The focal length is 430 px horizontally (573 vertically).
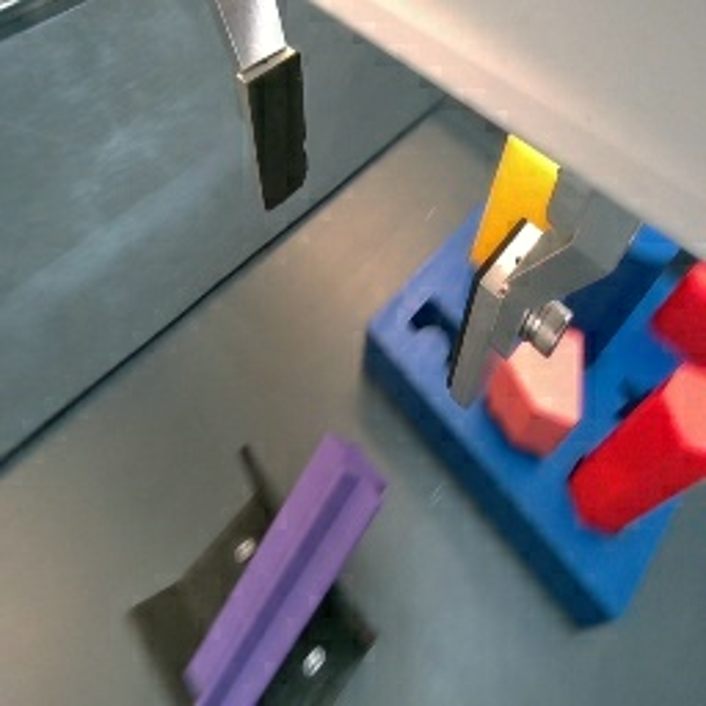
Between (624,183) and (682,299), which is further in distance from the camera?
(682,299)

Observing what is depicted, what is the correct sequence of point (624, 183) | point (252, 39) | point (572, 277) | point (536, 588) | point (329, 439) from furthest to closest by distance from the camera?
point (536, 588), point (329, 439), point (252, 39), point (572, 277), point (624, 183)

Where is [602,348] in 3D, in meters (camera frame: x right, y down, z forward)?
(0.195, -0.002, 0.323)

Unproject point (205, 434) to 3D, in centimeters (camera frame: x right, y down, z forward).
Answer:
(-11.7, 5.2, 36.2)

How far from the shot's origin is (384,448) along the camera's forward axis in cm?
36.3

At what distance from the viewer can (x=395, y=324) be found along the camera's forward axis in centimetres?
35.2

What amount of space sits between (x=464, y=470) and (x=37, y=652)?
1.050 ft

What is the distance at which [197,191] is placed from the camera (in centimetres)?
40.1

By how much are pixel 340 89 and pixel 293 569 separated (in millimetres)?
388

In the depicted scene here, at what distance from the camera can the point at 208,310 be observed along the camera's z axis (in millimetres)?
410

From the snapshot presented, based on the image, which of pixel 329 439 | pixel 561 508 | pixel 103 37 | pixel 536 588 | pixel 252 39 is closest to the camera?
pixel 252 39

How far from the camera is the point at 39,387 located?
0.35m

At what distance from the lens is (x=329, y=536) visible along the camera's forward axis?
0.23 meters

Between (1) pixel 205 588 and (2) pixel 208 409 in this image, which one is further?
(2) pixel 208 409

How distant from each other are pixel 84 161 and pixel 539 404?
14.92 inches

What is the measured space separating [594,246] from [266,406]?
31.1 cm

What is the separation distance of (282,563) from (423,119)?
0.45 metres

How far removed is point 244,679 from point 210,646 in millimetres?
28

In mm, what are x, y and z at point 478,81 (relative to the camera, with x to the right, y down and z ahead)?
(25, -38, 79)

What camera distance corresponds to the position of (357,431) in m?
0.37

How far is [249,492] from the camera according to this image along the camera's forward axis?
0.34 m

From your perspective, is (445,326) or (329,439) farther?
(445,326)

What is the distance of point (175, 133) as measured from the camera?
389mm
